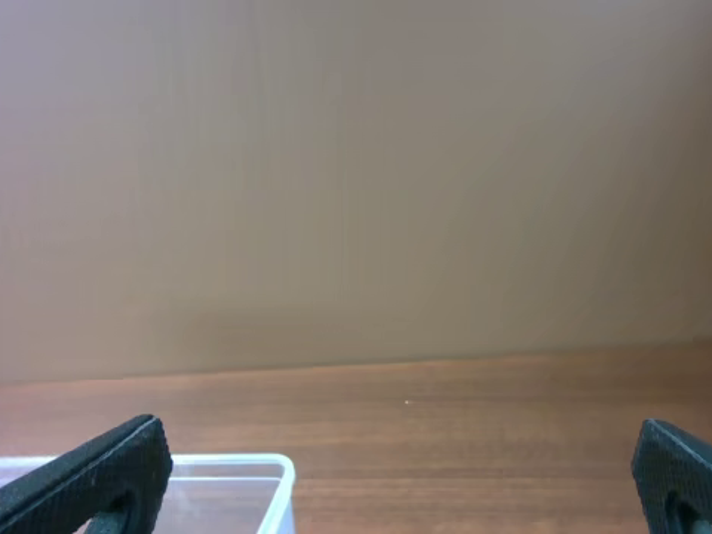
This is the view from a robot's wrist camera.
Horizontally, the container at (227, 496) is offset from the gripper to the left.
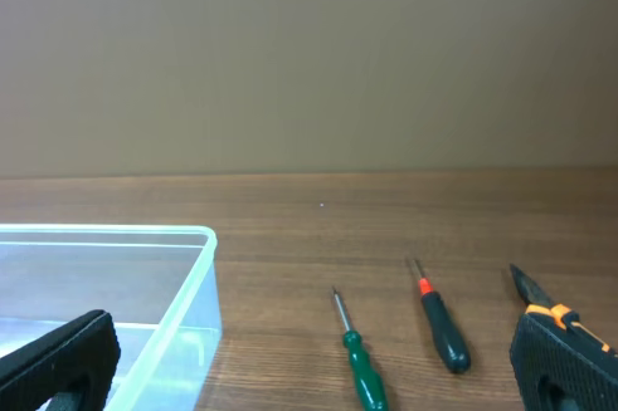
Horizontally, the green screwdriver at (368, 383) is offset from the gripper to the right.
